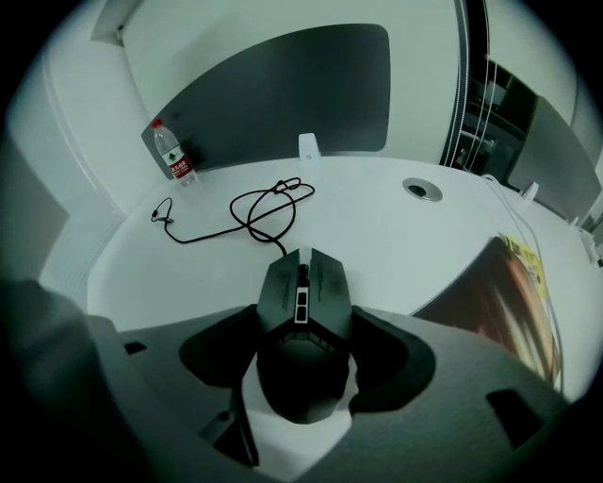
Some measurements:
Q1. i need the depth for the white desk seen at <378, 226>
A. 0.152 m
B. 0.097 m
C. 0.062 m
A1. A. 0.152 m

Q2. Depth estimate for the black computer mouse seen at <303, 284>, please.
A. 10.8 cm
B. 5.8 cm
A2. A. 10.8 cm

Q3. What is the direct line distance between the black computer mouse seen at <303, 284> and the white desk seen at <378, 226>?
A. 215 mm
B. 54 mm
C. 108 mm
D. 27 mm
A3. C. 108 mm

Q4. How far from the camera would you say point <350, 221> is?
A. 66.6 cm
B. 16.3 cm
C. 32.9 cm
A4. B. 16.3 cm

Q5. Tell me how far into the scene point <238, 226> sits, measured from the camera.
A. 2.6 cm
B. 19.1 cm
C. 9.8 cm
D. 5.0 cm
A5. B. 19.1 cm

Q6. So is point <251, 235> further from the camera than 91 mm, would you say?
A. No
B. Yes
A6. B. Yes

